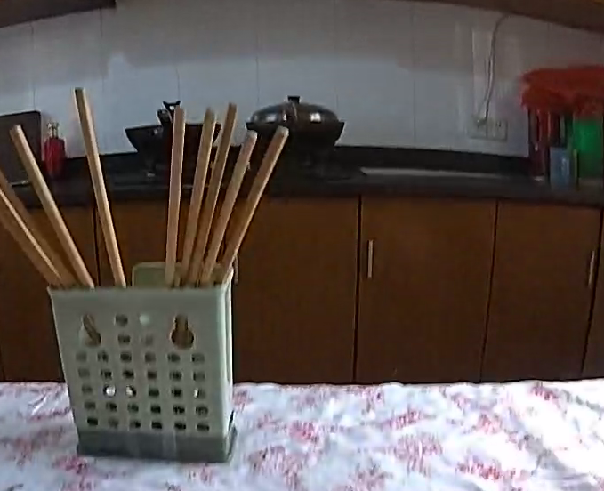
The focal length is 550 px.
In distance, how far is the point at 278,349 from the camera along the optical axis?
160.5cm

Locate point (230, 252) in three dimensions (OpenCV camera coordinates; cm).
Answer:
(-4.6, 0.4, 35.5)

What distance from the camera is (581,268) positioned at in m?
1.600

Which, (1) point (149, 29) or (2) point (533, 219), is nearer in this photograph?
(2) point (533, 219)

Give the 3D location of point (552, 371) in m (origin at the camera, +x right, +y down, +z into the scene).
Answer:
(0.842, 0.382, 1.662)

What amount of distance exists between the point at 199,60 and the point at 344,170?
28.02 inches

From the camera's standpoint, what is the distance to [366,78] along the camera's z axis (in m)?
2.044

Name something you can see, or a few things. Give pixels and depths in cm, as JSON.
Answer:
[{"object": "pale green perforated utensil holder", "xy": [152, 372], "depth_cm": 38.7}]

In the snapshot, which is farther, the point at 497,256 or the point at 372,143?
the point at 372,143

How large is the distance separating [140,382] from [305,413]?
0.165m

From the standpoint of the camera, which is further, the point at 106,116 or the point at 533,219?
the point at 106,116

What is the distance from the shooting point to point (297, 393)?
0.524 m

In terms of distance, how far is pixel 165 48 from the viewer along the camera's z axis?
6.520ft

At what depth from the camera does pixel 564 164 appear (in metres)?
1.846

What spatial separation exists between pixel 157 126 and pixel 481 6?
4.413ft

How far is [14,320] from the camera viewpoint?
1.538 m

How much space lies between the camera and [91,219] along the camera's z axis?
151.7 cm

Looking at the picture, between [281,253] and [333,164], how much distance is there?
0.568 meters
